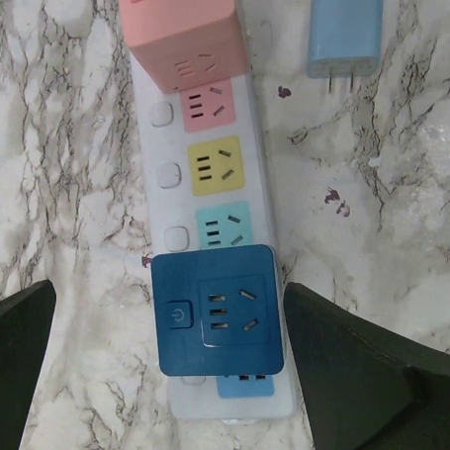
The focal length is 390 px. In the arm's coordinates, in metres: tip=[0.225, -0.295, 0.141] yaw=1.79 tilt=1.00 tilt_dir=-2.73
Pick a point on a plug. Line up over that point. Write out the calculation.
Plug: at (344, 42)
Where the gripper would land: (193, 289)
Error right in the image ≈ 0.079 m
Error up in the image ≈ 0.146 m
Image right, in the arm's axes = (cos(yaw), sin(yaw)) = (cos(1.79), sin(1.79)) = (-0.217, 0.976)
Image up, in the arm's axes = (-sin(yaw), cos(yaw)) = (-0.976, -0.217)
Move = error right × image right + error up × image up = 0.079 × (-0.217, 0.976) + 0.146 × (-0.976, -0.217) = (-0.160, 0.045) m
New position = tip + move = (0.225, -0.295) + (-0.160, 0.045) = (0.065, -0.250) m
Distance to move = √((-0.160)² + 0.045²) = 0.166 m
Lined up before moving (within 0.02 m)? 0.166 ≥ 0.02, so no
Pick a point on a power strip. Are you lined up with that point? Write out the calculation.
Power strip: at (197, 124)
Where the gripper would land: (193, 289)
Error right in the image ≈ -0.012 m
Error up in the image ≈ 0.105 m
Image right, in the arm's axes = (cos(yaw), sin(yaw)) = (cos(1.79), sin(1.79)) = (-0.217, 0.976)
Image up, in the arm's axes = (-sin(yaw), cos(yaw)) = (-0.976, -0.217)
Move = error right × image right + error up × image up = -0.012 × (-0.217, 0.976) + 0.105 × (-0.976, -0.217) = (-0.100, -0.034) m
New position = tip + move = (0.225, -0.295) + (-0.100, -0.034) = (0.125, -0.329) m
Distance to move = √((-0.100)² + (-0.034)²) = 0.106 m
Lined up (within 0.02 m)? 0.106 ≥ 0.02, so no
